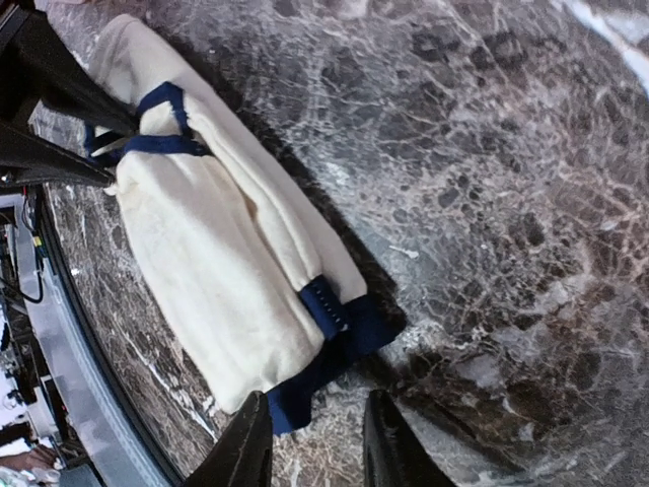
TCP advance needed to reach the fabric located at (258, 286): 1.6 cm
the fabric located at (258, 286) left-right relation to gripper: Left
